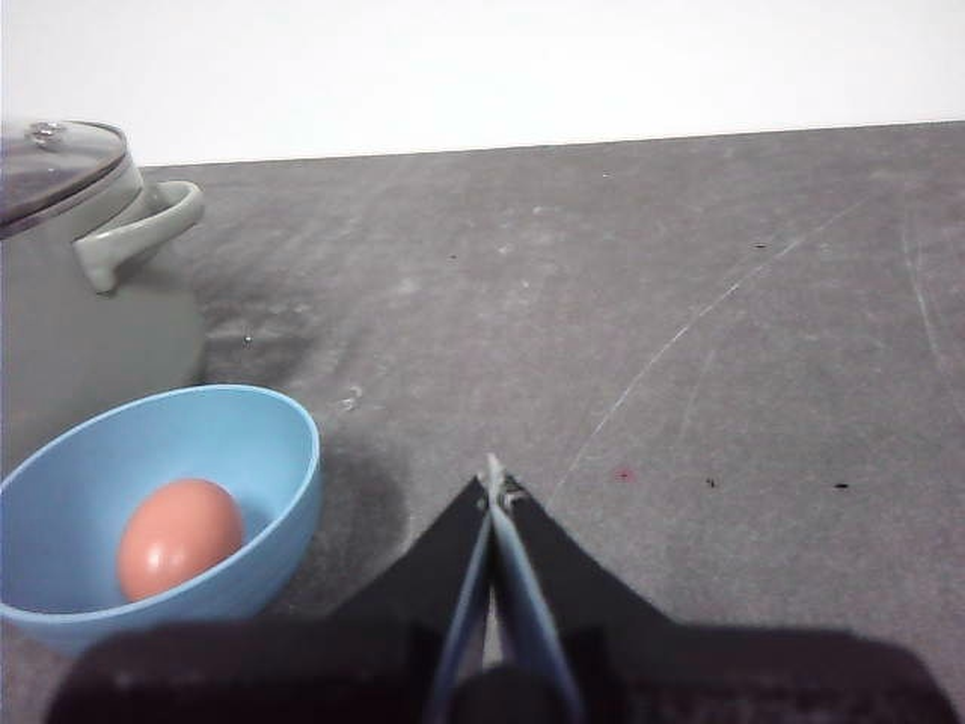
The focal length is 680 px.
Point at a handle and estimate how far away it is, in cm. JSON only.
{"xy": [101, 249], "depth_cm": 28.8}
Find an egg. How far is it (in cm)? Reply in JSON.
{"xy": [186, 527], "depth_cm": 25.6}
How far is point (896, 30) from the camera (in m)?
0.641
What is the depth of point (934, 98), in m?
0.668
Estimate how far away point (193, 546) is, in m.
0.252
